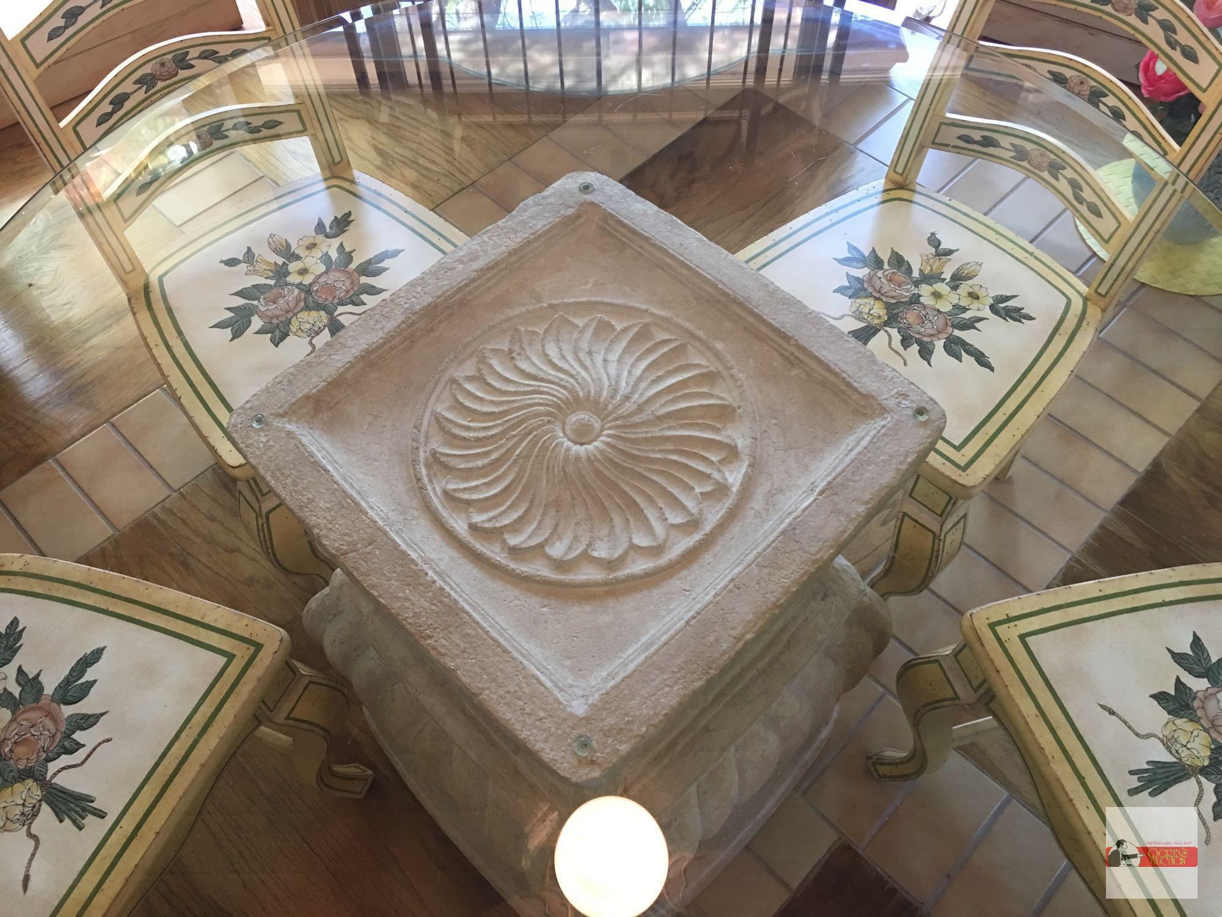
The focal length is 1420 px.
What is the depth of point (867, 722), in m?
1.874
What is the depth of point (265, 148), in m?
1.867
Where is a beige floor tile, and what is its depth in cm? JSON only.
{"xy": [935, 825], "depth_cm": 180.1}
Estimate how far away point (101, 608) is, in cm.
154.7
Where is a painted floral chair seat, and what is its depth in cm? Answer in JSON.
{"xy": [276, 312], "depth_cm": 172.6}
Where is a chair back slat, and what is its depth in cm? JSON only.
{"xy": [156, 78], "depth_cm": 181.6}
